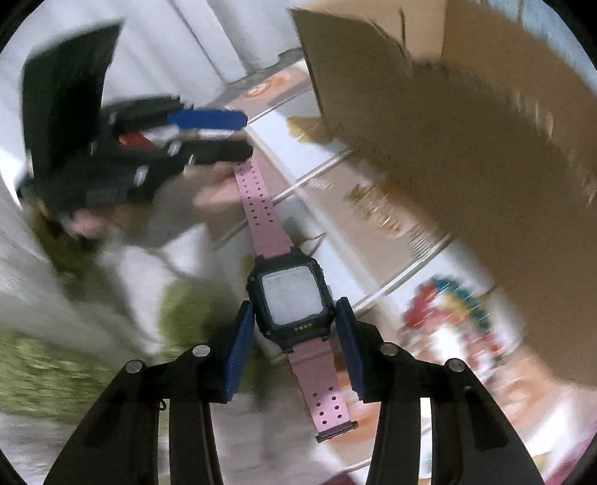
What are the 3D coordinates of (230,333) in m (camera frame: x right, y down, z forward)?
(-0.028, 0.038, 0.090)

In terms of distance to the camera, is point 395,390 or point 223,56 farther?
point 223,56

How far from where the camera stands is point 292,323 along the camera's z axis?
115 millimetres

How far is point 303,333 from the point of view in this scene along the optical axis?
0.12m

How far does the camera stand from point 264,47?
87.3 cm

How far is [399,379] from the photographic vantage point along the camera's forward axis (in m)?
0.06

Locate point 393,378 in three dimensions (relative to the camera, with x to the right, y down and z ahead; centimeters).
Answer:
(3.1, 4.3, 6.2)

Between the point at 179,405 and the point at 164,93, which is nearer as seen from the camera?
the point at 179,405

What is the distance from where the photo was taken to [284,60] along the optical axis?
3.064 ft

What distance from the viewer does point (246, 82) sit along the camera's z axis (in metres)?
0.97

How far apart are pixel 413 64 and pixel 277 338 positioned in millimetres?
156

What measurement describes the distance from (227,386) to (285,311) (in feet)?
0.19

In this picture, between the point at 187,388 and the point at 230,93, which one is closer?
the point at 187,388

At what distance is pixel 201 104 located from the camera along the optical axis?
1038 millimetres

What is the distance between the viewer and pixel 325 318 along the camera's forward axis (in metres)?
0.12

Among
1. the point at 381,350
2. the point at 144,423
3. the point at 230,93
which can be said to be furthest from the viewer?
the point at 230,93

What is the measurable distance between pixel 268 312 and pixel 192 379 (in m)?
0.06

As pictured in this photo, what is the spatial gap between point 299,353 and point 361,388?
57 mm

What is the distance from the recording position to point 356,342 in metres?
0.09

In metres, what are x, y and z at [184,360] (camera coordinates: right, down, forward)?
(-0.041, 0.042, 0.070)

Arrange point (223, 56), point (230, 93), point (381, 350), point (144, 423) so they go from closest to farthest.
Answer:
point (144, 423) → point (381, 350) → point (223, 56) → point (230, 93)
